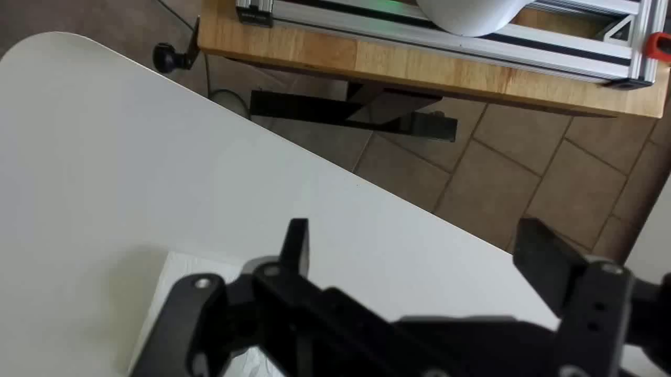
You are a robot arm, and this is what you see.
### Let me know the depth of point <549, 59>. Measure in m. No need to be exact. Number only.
0.5

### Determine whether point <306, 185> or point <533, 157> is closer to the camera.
point <306, 185>

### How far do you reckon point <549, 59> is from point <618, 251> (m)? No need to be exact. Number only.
1.5

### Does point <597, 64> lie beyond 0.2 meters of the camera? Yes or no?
yes

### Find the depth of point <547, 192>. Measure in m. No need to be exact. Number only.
1.6

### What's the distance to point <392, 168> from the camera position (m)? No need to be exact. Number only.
1.5

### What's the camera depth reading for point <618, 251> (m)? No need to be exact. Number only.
1.6

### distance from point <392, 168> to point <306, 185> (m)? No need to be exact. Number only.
1.0

